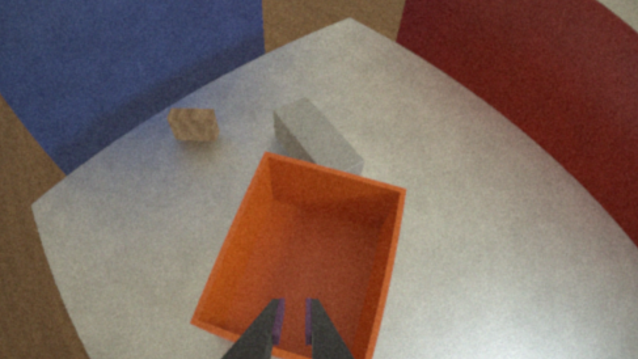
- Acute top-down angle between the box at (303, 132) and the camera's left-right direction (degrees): 57
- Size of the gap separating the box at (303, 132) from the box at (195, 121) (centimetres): 7.1
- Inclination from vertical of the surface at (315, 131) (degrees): 90
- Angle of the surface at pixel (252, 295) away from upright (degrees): 90
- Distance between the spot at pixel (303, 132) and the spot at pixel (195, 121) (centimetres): 12.8
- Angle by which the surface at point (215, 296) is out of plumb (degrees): 1
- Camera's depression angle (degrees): 57
